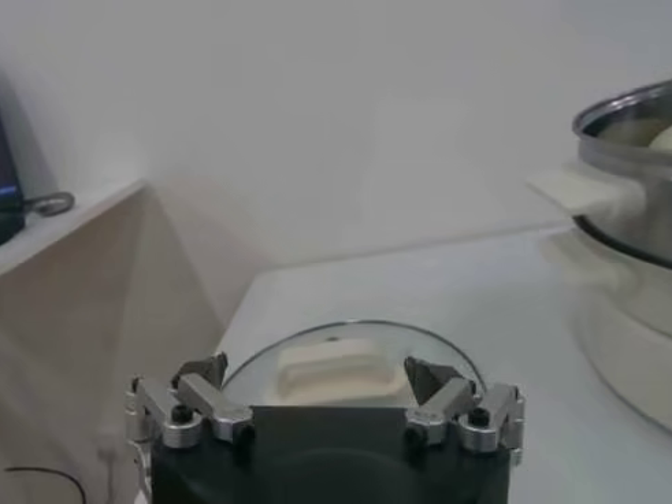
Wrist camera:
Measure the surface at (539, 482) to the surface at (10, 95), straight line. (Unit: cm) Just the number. 91.6
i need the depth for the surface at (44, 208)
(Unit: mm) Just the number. 616
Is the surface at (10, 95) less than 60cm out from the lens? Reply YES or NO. NO
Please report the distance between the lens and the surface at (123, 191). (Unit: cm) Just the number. 70.1
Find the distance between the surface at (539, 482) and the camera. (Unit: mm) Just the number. 338
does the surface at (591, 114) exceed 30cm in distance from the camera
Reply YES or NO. YES
